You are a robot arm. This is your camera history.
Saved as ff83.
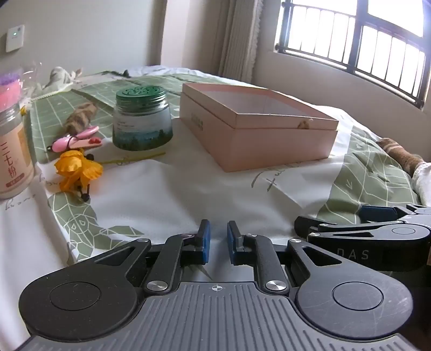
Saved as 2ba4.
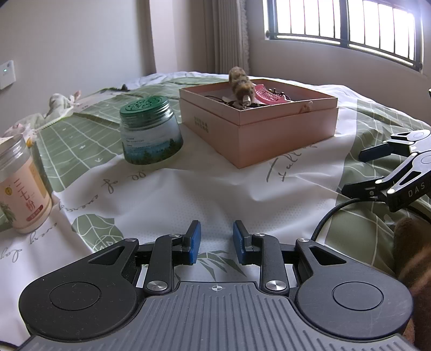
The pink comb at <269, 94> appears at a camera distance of 31.6 centimeters.
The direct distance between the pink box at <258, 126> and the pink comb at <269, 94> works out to 13.9 centimeters.
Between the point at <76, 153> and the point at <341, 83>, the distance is 171.8 centimeters.
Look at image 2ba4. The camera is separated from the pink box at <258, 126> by 21.5 centimeters.
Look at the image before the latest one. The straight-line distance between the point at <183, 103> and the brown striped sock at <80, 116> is 18.5 centimeters.
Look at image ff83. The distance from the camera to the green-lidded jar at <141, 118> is 21.8 centimeters.
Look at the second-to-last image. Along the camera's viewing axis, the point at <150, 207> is 17.3 centimeters out.
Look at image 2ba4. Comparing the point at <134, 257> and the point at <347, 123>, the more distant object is the point at <347, 123>.
